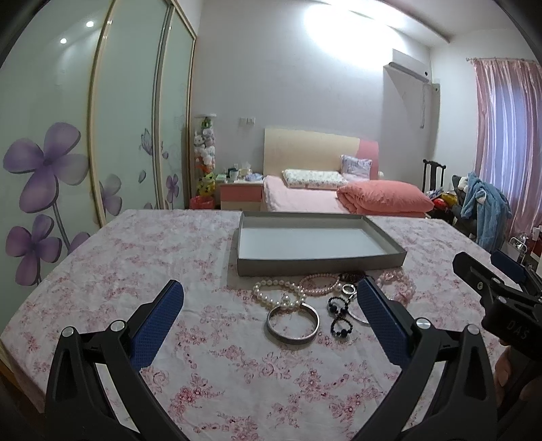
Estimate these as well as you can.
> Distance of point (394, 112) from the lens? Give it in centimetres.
221.4cm.
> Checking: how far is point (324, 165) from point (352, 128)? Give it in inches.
24.7in.
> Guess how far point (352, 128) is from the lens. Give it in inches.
89.5in.
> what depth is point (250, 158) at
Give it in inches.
91.8in.
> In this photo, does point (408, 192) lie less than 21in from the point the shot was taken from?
No.
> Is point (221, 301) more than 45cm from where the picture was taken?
No.
